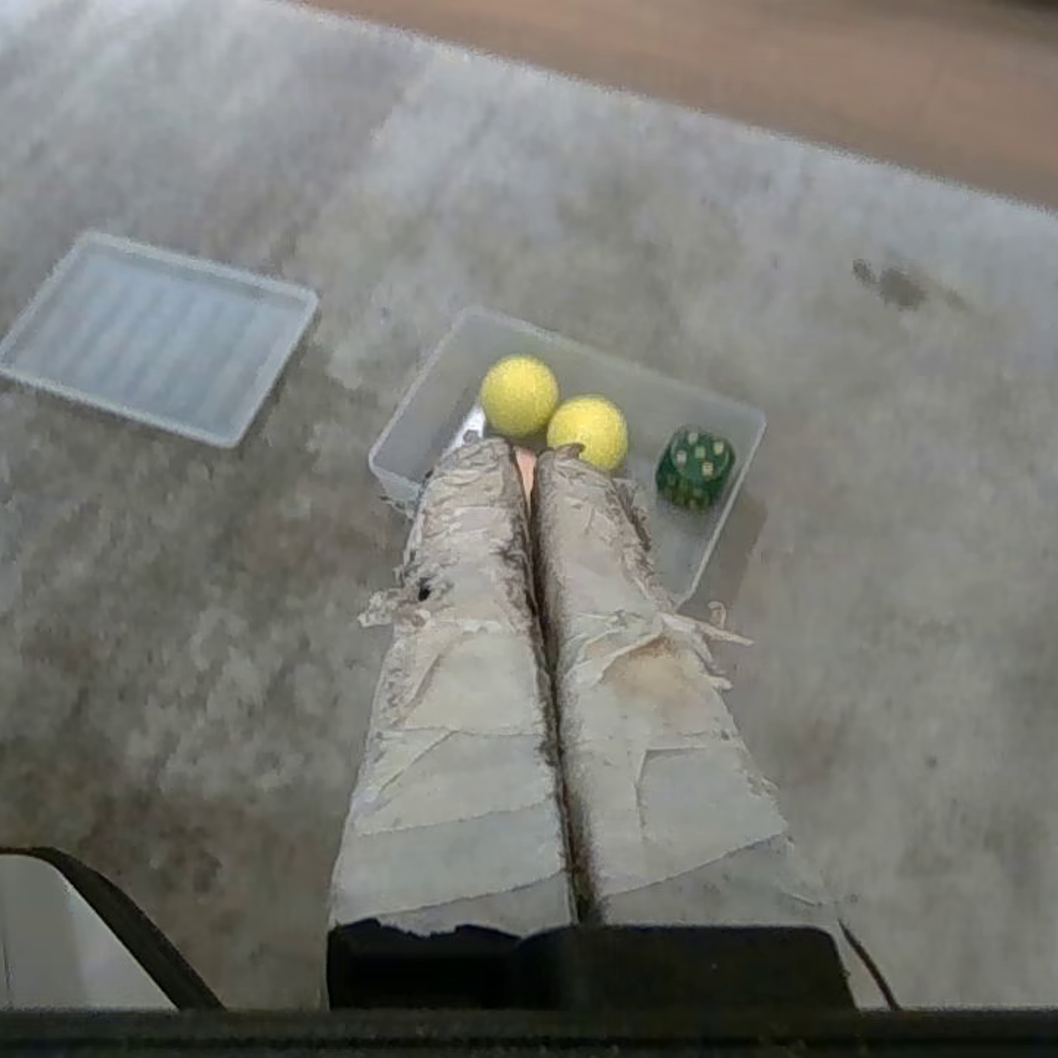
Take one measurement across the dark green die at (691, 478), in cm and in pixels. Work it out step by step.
Actual span ≈ 6.2 cm
Edges: (682, 508), (707, 432)
Apparent span = √((707 - 682)² + (508 - 432)²) = 80 px
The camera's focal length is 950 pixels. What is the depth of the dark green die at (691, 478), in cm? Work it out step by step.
Distance from the camera = focal length · actual span / apparent span = 950 · 6.2 / 80 = 73.6 cm
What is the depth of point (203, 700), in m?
0.732
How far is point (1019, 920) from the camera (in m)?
0.629
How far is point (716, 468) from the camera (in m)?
0.735
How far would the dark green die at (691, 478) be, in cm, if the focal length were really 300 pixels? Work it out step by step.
Distance from the camera = focal length · actual span / apparent span = 300 · 6.2 / 80 = 23.2 cm
